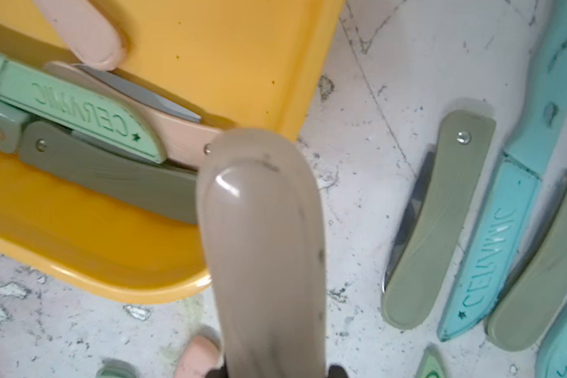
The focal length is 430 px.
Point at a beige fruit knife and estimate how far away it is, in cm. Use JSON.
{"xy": [259, 201], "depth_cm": 7.6}
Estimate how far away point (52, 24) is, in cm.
19.6
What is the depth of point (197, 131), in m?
0.197
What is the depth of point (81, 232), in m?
0.175
